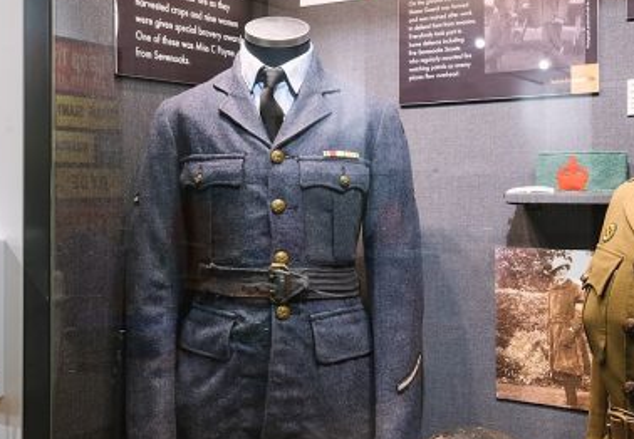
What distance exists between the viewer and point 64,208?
1764mm

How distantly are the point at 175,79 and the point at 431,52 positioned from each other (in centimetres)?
49

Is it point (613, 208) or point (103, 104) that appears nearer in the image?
point (613, 208)

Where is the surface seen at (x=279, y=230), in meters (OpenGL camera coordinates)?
(-0.07, -0.02, -1.69)

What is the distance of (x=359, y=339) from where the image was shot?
169 centimetres

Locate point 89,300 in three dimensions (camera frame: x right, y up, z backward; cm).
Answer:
(-44, -16, -179)

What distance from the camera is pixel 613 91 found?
152cm

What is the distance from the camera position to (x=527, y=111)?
1568 mm

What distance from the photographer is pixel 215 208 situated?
5.66ft

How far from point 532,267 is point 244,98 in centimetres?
60

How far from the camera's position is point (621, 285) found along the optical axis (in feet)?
4.70

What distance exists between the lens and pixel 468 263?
1.67 meters

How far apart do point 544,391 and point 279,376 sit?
1.51 ft

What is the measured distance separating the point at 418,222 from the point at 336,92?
278 mm

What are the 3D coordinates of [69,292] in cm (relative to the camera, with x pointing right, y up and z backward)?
(-48, -14, -177)

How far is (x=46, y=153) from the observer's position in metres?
1.74

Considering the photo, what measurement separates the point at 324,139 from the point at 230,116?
0.61ft

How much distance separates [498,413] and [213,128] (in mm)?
727

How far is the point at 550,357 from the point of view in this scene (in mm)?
1641
